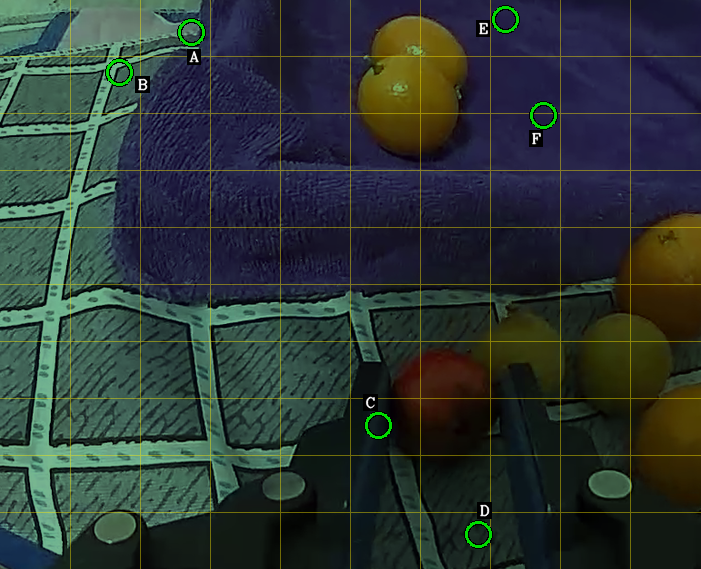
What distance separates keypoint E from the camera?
That's 264 millimetres.
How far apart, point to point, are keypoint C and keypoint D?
roughly 41 millimetres
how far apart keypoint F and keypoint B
Roughly 173 millimetres.
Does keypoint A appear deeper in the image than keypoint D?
yes
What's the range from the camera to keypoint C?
About 100 millimetres.
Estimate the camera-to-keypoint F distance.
212 millimetres or so.
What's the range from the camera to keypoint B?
Estimated at 195 millimetres.
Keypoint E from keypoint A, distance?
Around 162 millimetres, point to point.
